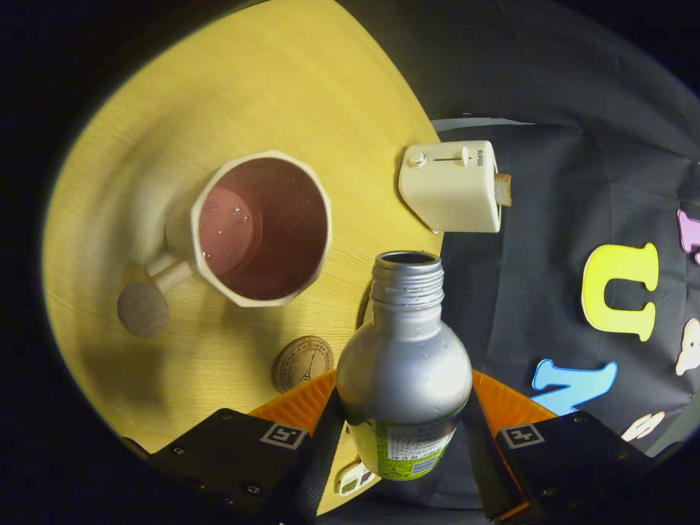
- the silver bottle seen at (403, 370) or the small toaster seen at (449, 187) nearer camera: The silver bottle
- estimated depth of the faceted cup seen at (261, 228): 18.8cm
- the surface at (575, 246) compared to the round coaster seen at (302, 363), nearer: The round coaster seen at (302, 363)
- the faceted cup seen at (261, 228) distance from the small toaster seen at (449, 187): 30.6cm
